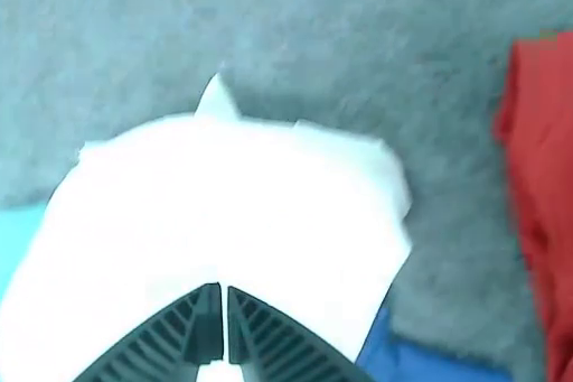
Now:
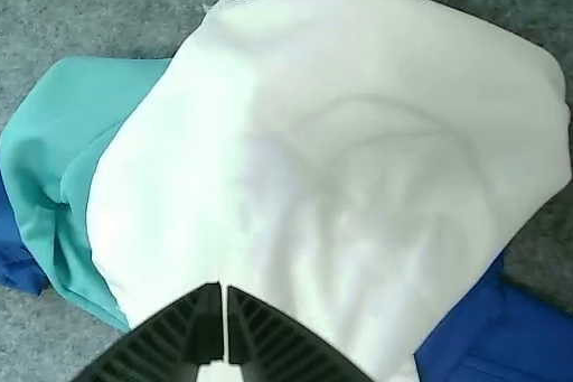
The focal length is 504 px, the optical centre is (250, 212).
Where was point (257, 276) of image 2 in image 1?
out of view
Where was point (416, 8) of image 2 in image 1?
[241, 133]
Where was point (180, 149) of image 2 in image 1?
[61, 295]
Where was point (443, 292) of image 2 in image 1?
hidden
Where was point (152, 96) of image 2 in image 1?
[34, 248]
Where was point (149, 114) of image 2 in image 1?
[32, 265]
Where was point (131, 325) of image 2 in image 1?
out of view
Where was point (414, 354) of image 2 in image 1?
out of view
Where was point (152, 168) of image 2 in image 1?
[41, 315]
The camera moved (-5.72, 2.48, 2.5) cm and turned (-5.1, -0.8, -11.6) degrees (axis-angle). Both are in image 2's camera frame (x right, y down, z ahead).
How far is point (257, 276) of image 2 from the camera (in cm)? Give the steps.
Same point in image 1: out of view, so can't triangulate
Depth by eye: about 19.7 cm
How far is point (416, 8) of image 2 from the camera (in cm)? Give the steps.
Same point in image 1: (241, 133)
Lens distortion: small
Corrected for the turn = (241, 133) rotated by (5.1, 0.8, 11.6) degrees = (269, 87)
Shift in x = 269 - 416 = -147 px
Pixels from centre = 269 - 250 = 19 px
Depth = (focal length * move right - pixels from centre * move ahead) / shift = (504 * (-5.72) - 19 * 2.5) / (-147) = (-2882.88 - 47.5) / (-147) = -2930.38 / (-147) = 19.9 cm
